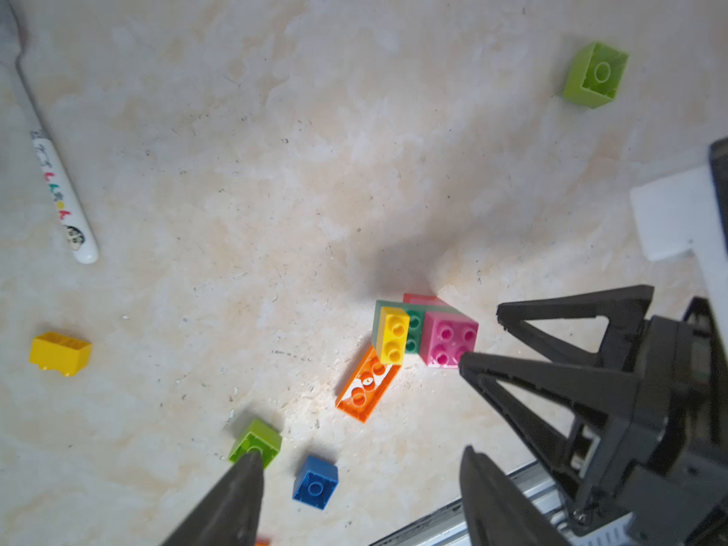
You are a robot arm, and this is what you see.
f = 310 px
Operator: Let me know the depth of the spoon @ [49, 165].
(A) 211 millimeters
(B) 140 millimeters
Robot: A
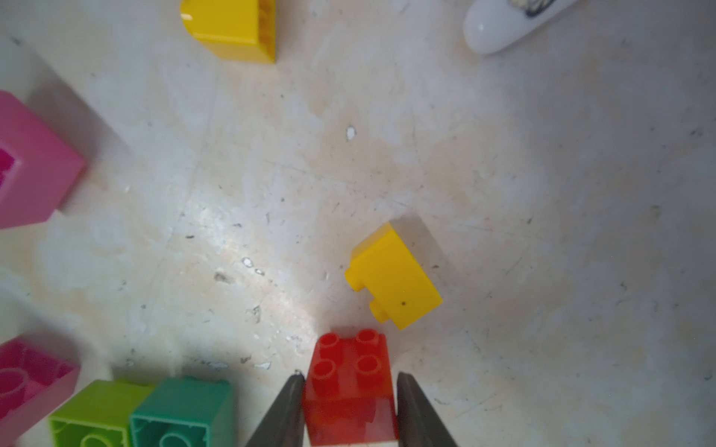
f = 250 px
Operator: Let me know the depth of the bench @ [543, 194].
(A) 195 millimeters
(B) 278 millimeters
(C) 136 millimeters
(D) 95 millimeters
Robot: D
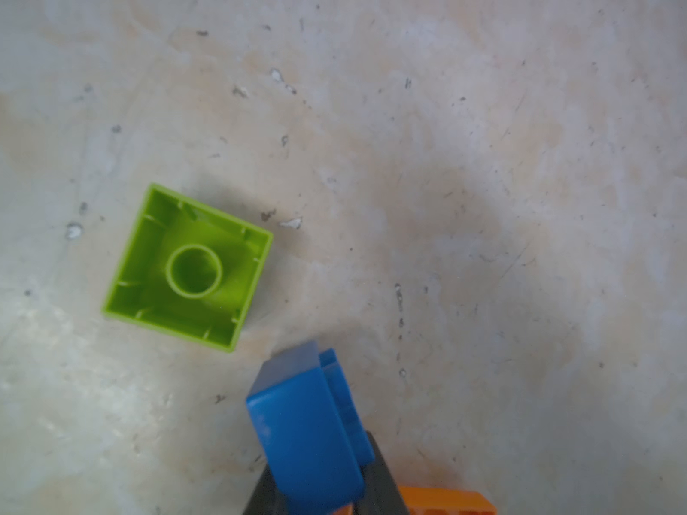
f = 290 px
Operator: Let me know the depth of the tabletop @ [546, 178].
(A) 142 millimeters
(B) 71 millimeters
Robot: A
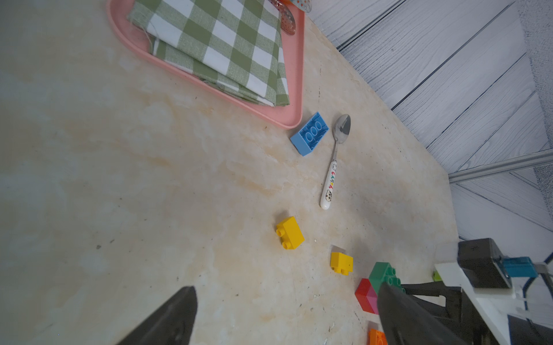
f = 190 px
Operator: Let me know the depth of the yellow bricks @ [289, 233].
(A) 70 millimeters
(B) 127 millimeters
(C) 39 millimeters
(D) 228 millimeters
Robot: D
